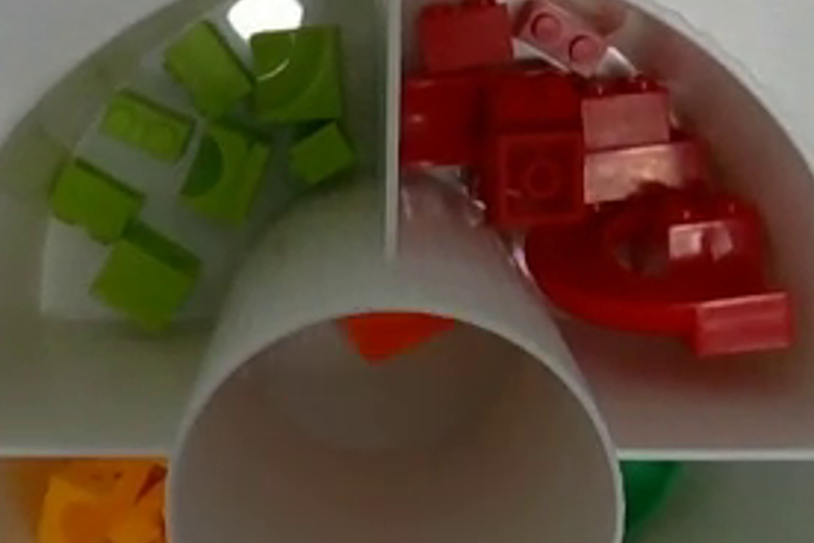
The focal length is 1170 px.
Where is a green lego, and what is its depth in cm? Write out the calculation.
Position in the image: (299, 63)
Edge pixels: (296, 30), (296, 122)
Size in the image = 122 - 30 = 92 px
Physical size ≈ 1.6 cm
Depth = focal length * physical size / size in the image = 1170 * 1.6 / 92 = 20.3 cm
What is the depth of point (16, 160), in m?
0.181
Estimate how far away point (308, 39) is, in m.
0.206
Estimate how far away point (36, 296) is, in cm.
23.6
